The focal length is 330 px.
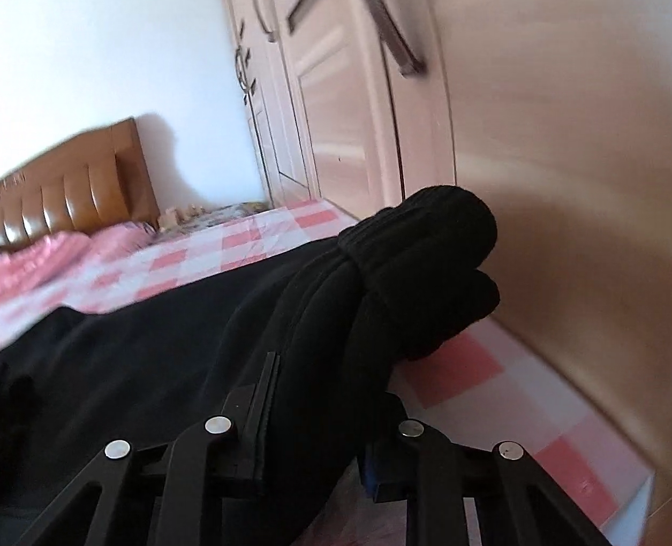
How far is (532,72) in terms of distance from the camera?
130mm

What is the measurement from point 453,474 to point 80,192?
1902 mm

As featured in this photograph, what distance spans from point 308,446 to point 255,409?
0.062 ft

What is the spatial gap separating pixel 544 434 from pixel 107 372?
0.310 meters

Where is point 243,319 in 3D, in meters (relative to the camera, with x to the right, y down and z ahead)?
(-0.063, 0.032, 0.220)

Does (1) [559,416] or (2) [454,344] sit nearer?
(1) [559,416]

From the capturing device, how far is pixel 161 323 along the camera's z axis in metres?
0.264

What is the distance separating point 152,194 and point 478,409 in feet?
6.057

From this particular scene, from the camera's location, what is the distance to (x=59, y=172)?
1.260 metres

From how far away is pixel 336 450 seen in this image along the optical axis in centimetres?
8.6

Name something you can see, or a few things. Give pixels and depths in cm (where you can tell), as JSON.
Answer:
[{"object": "wooden headboard", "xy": [65, 190], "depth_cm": 128.4}, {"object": "pink quilt", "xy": [6, 270]}, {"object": "pants", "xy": [183, 357], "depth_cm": 22.2}, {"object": "ribbed waistband", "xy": [424, 243], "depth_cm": 11.3}]

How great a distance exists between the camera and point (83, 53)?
3.715 feet

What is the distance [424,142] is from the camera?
257 mm

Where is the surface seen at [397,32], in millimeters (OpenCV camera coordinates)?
(50, -182, 200)

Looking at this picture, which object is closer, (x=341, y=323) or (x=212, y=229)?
(x=341, y=323)

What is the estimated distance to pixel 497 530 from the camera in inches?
2.01

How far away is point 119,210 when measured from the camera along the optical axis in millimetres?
1404

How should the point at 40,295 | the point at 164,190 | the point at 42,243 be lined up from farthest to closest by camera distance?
the point at 164,190, the point at 42,243, the point at 40,295
